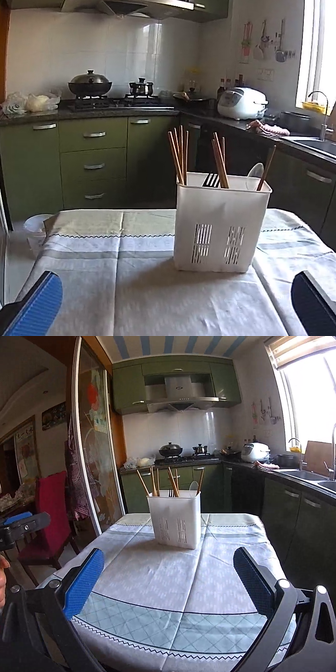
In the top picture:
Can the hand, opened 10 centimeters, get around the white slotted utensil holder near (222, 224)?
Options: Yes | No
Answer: No
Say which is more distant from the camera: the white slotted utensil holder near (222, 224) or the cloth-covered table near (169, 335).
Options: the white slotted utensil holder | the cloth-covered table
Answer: the white slotted utensil holder
